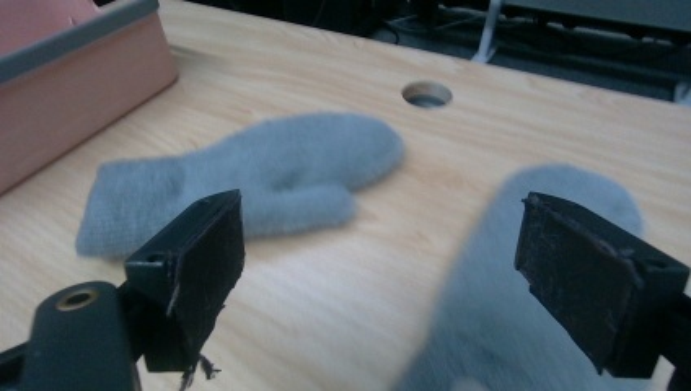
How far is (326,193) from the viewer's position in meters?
0.242

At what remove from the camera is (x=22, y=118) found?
10.68 inches

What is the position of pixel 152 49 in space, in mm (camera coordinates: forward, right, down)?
(346, -189, -143)

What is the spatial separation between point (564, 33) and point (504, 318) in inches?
74.88

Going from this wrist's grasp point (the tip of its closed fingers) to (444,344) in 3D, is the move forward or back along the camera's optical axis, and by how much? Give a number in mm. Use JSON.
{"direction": "forward", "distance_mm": 68}

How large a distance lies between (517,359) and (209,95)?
35.3 centimetres

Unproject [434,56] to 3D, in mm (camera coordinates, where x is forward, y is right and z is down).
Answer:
(411, 104, -162)

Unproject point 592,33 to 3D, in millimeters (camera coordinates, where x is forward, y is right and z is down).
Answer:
(1612, 1136, -742)

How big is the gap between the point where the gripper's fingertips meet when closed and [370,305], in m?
0.113

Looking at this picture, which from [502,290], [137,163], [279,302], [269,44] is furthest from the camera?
[269,44]

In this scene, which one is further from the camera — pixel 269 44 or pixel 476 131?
pixel 269 44

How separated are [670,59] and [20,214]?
2.076 metres

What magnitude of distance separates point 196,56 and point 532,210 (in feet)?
1.470

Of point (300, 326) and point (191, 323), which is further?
point (300, 326)

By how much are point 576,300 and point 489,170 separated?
0.221 metres

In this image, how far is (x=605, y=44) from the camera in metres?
1.561

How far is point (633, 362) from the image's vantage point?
6.4 cm

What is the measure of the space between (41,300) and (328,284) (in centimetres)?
17.7

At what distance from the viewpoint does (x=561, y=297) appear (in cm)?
7.8

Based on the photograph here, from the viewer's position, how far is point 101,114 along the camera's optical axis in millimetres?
327

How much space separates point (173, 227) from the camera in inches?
2.92

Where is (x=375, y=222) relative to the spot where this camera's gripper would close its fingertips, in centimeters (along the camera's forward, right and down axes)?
(13.7, 1.3, 1.3)

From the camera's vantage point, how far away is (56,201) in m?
0.275

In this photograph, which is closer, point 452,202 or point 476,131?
point 452,202

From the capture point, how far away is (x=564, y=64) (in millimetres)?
1477

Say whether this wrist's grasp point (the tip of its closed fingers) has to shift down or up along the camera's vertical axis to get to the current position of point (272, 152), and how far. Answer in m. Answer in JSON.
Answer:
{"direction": "up", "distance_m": 0.038}

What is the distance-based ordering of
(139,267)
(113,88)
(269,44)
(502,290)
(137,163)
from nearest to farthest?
(139,267) → (502,290) → (137,163) → (113,88) → (269,44)
